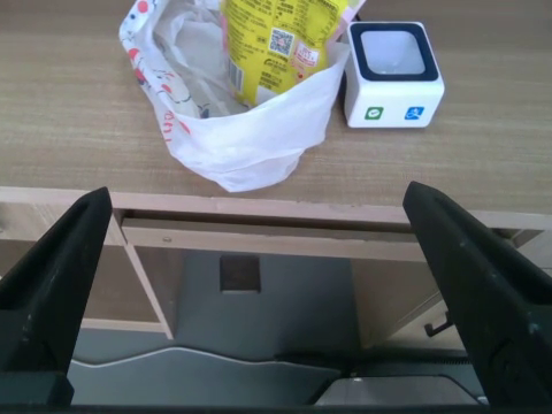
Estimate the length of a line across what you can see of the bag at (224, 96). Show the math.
Actual span ≈ 21.1 cm
Edges: (132, 66), (324, 130)
Span in the image = √((324 - 132)² + (130 - 66)²) = 202 px
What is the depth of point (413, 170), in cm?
40.8
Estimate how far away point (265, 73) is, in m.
0.40
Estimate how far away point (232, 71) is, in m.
0.43
